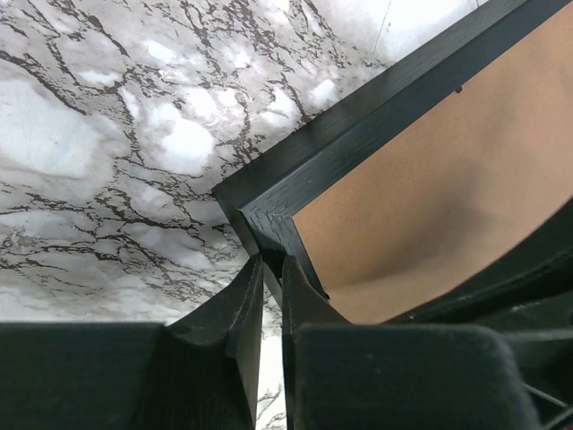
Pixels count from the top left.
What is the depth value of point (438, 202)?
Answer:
roughly 21.1 cm
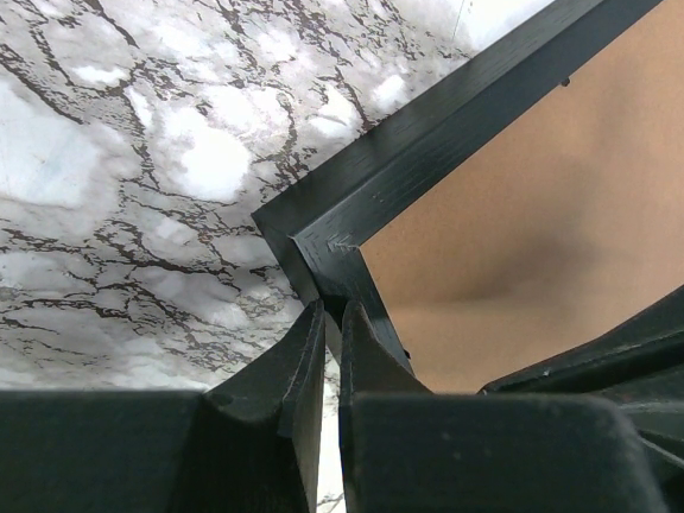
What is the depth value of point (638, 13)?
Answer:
roughly 18.9 cm
